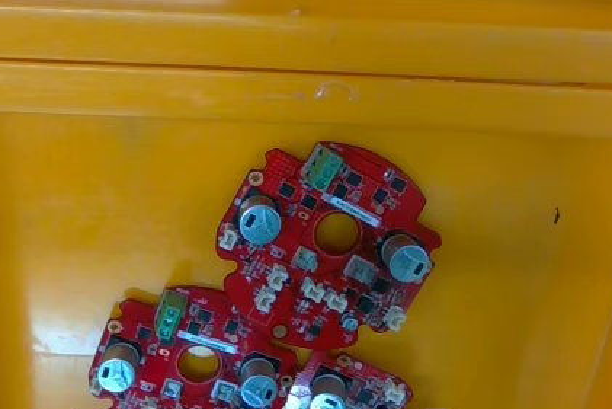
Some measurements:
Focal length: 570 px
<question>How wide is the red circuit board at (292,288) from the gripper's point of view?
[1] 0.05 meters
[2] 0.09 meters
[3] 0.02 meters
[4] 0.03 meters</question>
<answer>2</answer>
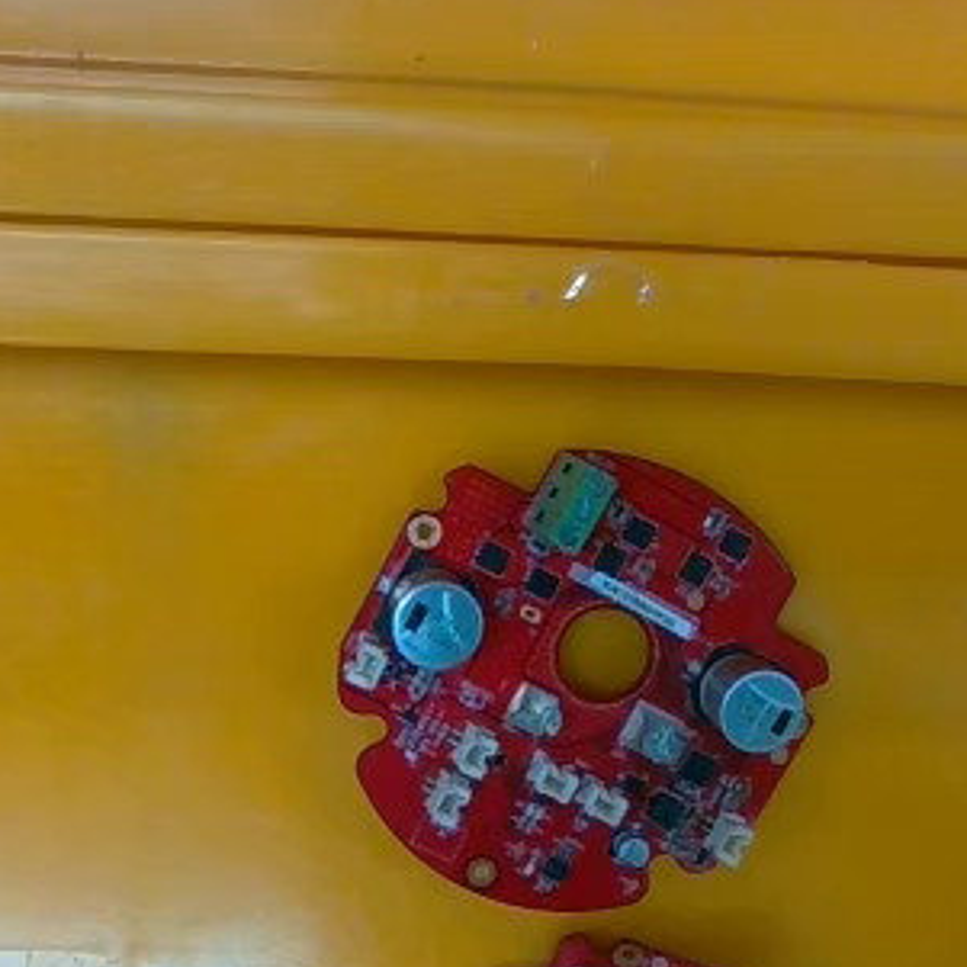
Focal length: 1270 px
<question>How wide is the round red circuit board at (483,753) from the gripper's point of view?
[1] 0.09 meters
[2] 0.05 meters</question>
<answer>1</answer>
